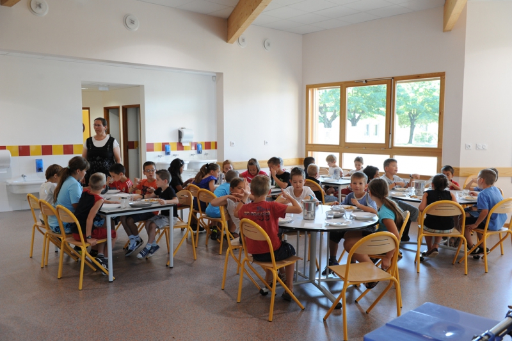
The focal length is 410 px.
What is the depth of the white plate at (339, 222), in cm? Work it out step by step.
Edges: (325, 222), (351, 222)
Physical size ≈ 21.4 cm
Size in pixels = 351 - 325 = 26 px
Depth = focal length × physical size / size in pixels = 410 × 21.4 / 26 = 337.5 cm
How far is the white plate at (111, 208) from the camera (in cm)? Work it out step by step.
Edges: (101, 207), (120, 208)
Physical size ≈ 18.7 cm
Size in pixels = √((120 - 101)² + (208 - 207)²) = 19 px
Depth = focal length × physical size / size in pixels = 410 × 18.7 / 19 = 403.5 cm
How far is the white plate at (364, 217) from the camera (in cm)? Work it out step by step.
Edges: (350, 215), (377, 217)
Physical size ≈ 23.2 cm
Size in pixels = √((377 - 350)² + (217 - 215)²) = 27 px
Depth = focal length × physical size / size in pixels = 410 × 23.2 / 27 = 352.3 cm
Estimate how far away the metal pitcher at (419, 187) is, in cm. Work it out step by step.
Edges: (419, 179), (419, 195)
Physical size ≈ 19.5 cm
Size in pixels = 195 - 179 = 16 px
Depth = focal length × physical size / size in pixels = 410 × 19.5 / 16 = 499.7 cm
